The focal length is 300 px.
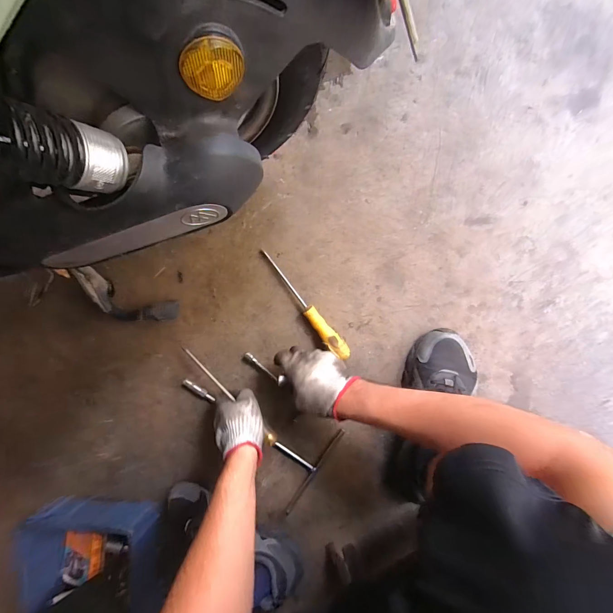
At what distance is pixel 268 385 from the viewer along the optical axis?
56.8cm

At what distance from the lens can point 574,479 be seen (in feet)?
0.795

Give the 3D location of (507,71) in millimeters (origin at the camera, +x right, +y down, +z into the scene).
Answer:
(344, -402, 509)

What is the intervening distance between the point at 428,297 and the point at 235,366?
1.256ft

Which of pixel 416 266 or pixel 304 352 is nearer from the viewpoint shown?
pixel 304 352

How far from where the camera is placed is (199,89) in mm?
224

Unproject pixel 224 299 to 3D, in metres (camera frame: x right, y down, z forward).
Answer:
(-0.157, -0.013, 0.570)

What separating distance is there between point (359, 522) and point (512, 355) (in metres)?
0.418

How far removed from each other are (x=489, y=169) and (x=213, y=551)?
67.9cm

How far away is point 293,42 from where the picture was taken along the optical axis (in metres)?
0.233

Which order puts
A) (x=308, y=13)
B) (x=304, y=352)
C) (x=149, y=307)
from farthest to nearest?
(x=149, y=307), (x=304, y=352), (x=308, y=13)

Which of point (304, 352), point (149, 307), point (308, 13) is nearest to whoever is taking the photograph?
point (308, 13)

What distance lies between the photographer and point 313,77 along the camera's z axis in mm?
334

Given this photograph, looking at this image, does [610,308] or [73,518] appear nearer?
[610,308]

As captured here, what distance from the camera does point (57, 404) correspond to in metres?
0.591

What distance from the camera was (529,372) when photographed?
0.521m

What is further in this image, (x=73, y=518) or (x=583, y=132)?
(x=73, y=518)

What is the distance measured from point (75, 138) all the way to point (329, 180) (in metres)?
0.401

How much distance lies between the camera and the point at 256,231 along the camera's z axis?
560 mm

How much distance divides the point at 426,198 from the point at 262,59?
15.06 inches

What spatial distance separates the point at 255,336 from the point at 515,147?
0.564 m

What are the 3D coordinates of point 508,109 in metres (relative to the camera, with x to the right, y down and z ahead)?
(0.344, -0.337, 0.509)

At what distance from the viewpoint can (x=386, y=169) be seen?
53.1 centimetres
